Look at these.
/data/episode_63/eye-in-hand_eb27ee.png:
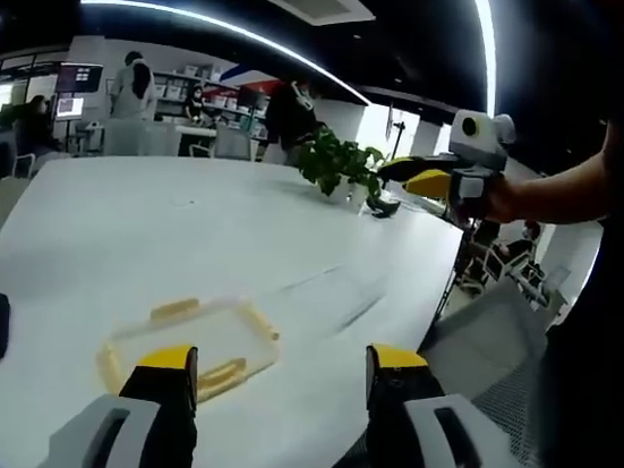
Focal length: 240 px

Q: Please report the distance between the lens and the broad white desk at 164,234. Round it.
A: The broad white desk at 164,234 sits about 38 cm away.
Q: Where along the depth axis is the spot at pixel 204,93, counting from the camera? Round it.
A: Roughly 434 cm from the viewpoint.
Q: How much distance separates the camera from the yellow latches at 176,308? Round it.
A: Around 22 cm.
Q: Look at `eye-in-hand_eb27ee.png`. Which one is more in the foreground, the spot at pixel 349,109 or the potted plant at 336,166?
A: The closer one is the potted plant at 336,166.
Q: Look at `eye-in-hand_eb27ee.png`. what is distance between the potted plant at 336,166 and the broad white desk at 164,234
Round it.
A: About 66 cm apart.
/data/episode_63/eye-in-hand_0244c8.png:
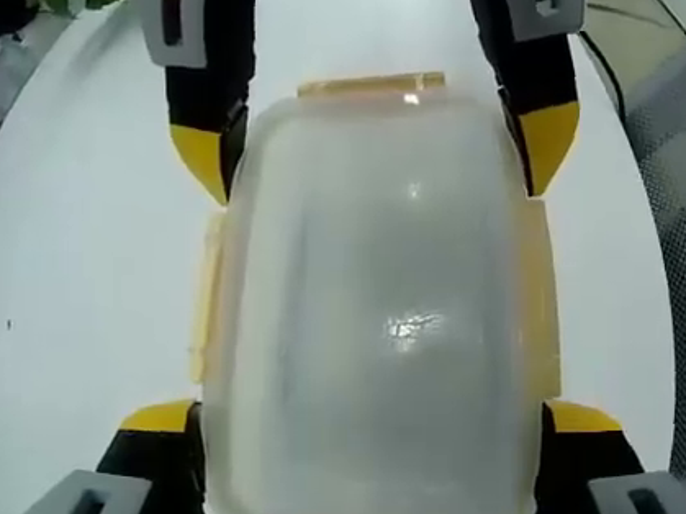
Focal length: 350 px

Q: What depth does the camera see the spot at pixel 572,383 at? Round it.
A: It's 14 cm away.
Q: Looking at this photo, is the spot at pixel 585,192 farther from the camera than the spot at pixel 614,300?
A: yes
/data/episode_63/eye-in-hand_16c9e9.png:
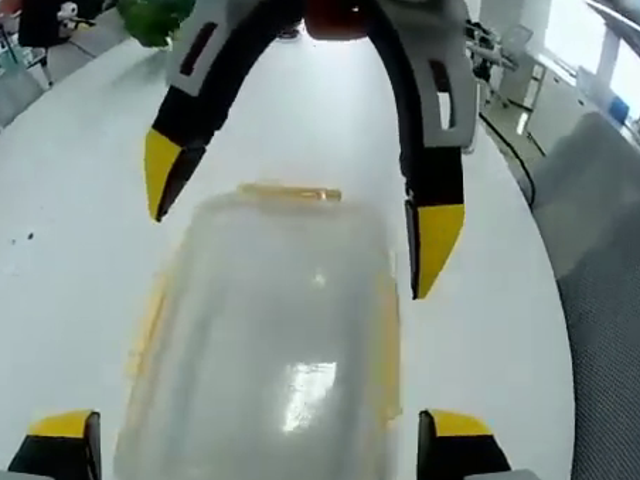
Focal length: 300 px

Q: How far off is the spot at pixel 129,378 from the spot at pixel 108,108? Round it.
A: Best guess: 51 cm.
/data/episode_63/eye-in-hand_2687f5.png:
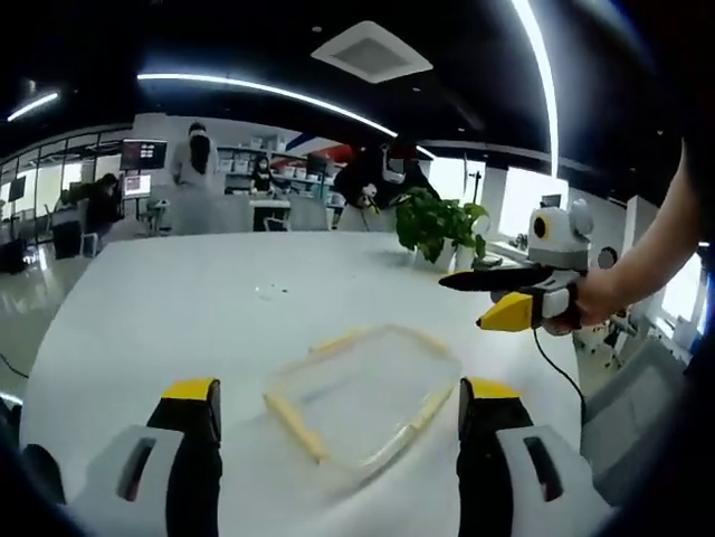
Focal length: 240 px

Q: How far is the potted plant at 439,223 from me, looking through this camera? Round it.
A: 72 cm, roughly.
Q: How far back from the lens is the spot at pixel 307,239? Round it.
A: The camera is 97 cm from the spot at pixel 307,239.
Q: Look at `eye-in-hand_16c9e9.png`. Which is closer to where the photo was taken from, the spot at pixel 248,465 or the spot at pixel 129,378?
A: I'd say the spot at pixel 248,465.
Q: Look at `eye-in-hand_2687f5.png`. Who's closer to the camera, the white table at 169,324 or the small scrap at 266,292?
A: I'd say the white table.
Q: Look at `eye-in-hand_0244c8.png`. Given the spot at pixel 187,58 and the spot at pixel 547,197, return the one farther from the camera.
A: The spot at pixel 547,197, by depth.
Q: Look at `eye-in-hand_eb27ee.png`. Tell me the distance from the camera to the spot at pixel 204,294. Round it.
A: The spot at pixel 204,294 sits about 29 cm away.
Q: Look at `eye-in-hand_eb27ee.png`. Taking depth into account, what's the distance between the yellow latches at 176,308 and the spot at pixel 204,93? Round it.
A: They're about 571 cm apart.
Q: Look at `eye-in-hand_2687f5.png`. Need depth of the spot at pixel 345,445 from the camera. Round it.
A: About 17 cm.
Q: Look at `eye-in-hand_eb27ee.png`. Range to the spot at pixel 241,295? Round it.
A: Maybe 32 cm.
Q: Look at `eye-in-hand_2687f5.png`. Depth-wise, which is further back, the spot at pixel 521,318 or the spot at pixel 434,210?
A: It would be the spot at pixel 434,210.
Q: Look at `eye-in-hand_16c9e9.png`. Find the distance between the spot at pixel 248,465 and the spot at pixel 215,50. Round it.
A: Looks like 21 cm.
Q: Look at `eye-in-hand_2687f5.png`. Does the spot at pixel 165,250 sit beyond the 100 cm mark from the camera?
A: no
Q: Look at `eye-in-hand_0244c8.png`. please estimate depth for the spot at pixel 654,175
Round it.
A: About 17 cm from the camera.
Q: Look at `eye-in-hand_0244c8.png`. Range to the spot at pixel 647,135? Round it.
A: The camera is 17 cm from the spot at pixel 647,135.
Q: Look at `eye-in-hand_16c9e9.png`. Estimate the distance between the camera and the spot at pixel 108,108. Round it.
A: About 42 cm from the camera.
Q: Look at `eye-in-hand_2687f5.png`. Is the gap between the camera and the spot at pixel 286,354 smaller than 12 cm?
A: no
